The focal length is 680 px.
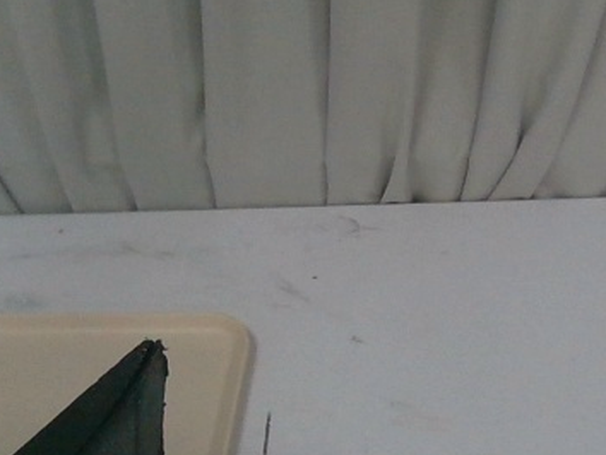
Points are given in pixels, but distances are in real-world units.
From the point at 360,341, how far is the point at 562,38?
11.01 inches

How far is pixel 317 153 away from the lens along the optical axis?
1.939 feet

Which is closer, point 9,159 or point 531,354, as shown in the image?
point 531,354

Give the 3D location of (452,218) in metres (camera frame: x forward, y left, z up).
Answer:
(0.616, -0.137, 0.009)

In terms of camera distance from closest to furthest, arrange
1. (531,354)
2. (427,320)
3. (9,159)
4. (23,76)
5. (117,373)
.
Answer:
1. (117,373)
2. (531,354)
3. (427,320)
4. (23,76)
5. (9,159)

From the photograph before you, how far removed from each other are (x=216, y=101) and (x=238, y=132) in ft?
0.117

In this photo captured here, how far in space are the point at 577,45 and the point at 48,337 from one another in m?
0.456

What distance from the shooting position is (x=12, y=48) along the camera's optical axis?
1.723 ft

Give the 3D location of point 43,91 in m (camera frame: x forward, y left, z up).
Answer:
(0.535, 0.198, 0.105)

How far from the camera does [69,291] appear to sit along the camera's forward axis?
1.841 ft

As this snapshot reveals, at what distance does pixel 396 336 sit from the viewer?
0.494 metres

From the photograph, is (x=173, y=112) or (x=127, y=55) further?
(x=173, y=112)

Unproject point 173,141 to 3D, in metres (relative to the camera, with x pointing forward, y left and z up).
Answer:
(0.577, 0.107, 0.073)

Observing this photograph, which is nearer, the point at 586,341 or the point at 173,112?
the point at 586,341

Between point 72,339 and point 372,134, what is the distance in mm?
282

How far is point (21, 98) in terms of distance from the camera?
21.78 inches

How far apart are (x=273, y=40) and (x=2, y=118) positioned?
0.232 metres

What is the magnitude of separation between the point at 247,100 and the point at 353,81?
0.283 feet

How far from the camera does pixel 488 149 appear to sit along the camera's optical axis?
58.0 cm

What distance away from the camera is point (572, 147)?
58.6 centimetres

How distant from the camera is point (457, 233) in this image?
0.595 m

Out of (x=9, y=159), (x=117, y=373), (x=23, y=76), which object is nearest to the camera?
(x=117, y=373)

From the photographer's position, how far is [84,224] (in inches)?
25.18
